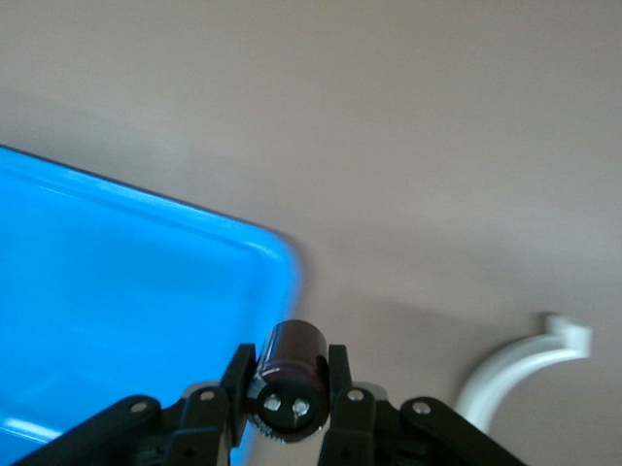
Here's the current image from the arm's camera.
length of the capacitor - 0.050 metres
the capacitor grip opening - 0.027 metres
